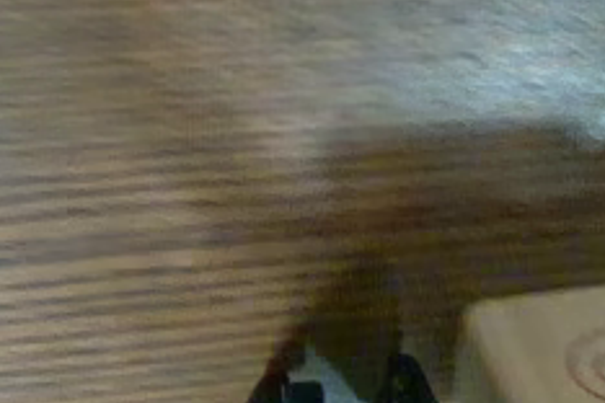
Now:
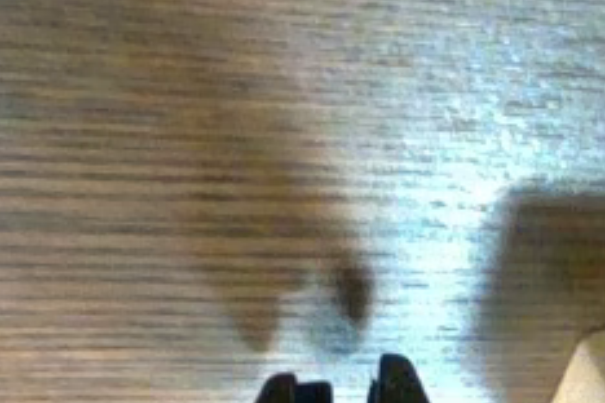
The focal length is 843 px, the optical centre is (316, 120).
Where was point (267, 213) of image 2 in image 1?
[13, 238]
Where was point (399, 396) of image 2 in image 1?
on the gripper
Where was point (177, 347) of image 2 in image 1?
out of view
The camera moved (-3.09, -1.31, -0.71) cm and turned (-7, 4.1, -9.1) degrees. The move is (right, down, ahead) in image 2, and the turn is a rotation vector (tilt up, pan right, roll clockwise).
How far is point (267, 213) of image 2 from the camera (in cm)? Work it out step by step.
Match in image 1: (13, 238)
Lens distortion: small
With the camera's turn undone = (13, 238) rotated by (7, -4.1, 9.1) degrees = (-62, 81)
Disparity in x = -62 − 267 = -329 px
Pixels from centre = -62 − 316 = -378 px
Depth = (focal length × move right − pixels from centre × move ahead) / disparity = (843 × (-3.09) − (-378) × (-0.71)) / (-329) = (-2604.87 − 268.38) / (-329) = -2873.25 / (-329) = 8.7 cm
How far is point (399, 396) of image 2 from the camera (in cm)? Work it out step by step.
Match in image 1: it moves with the camera, so can't triangulate
Depth ≈ 8.3 cm
